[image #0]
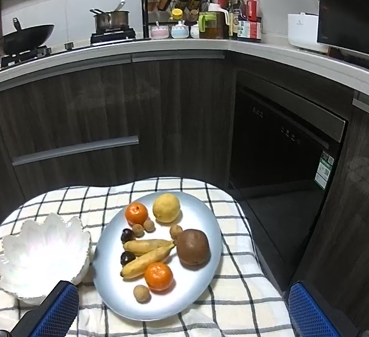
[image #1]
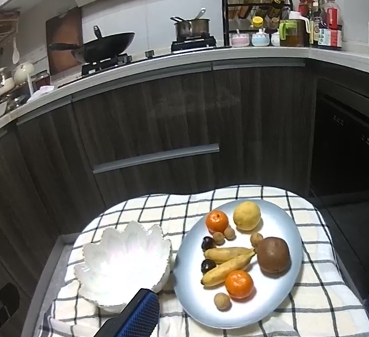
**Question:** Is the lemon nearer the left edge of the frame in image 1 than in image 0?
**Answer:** no

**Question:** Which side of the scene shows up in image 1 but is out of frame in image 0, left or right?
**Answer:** left

